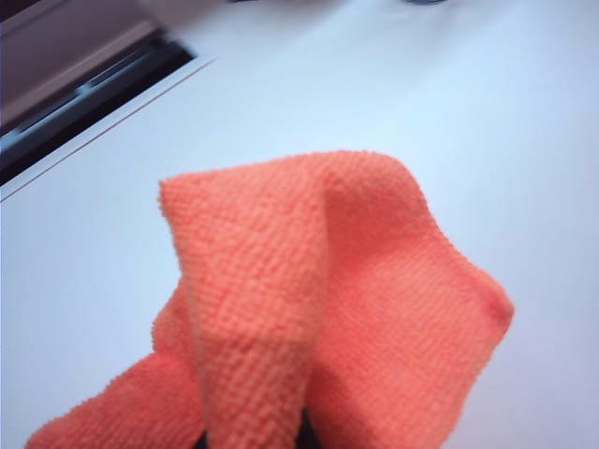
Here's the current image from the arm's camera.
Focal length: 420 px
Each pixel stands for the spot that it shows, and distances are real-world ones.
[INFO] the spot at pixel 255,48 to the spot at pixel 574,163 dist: 26.7 centimetres.
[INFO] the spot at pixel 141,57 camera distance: 38.4 centimetres.
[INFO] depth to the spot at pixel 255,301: 7.4 centimetres.
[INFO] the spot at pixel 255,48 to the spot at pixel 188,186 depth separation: 29.1 centimetres.
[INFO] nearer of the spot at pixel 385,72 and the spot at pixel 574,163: The spot at pixel 574,163.
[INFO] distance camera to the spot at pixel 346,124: 32.6 centimetres.
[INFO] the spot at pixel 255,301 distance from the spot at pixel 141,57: 37.8 centimetres.
